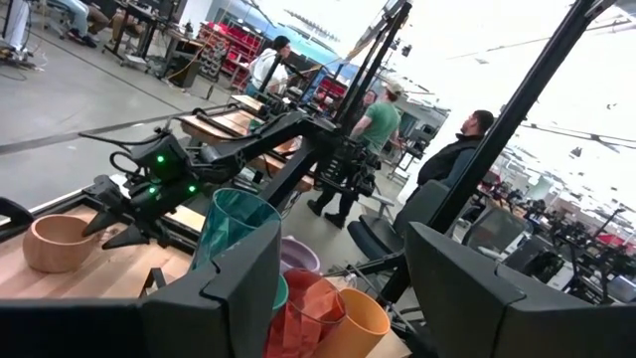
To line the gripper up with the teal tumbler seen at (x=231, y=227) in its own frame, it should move 112 millimeters to the left and 117 millimeters down.
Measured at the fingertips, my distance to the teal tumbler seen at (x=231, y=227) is 280 millimeters.
